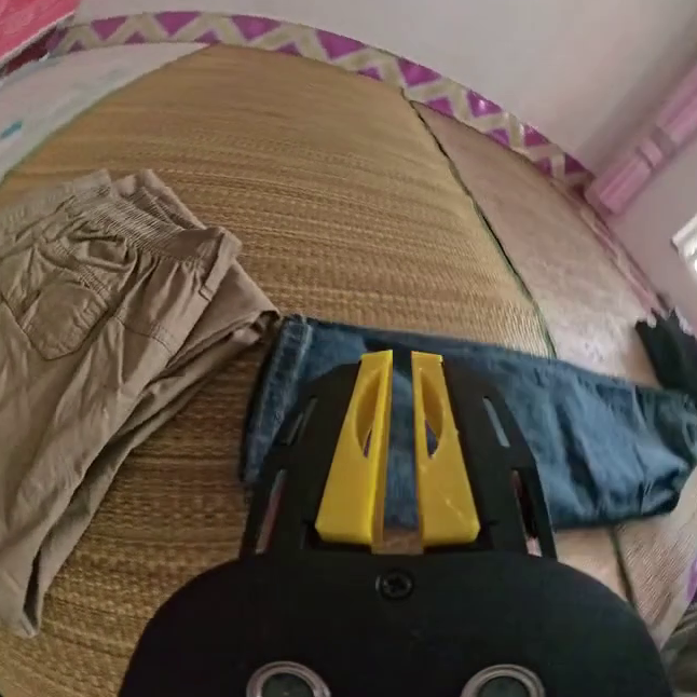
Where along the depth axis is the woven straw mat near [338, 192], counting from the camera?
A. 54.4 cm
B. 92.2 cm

A.

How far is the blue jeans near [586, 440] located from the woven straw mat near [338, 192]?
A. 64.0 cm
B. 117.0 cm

A.

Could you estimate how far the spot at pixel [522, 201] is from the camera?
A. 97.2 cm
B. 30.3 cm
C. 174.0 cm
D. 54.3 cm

A.

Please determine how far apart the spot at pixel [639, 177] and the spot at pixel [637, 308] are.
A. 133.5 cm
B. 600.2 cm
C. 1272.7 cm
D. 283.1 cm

A.

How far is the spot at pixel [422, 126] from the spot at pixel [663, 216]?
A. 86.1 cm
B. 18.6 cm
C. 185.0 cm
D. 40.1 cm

C.

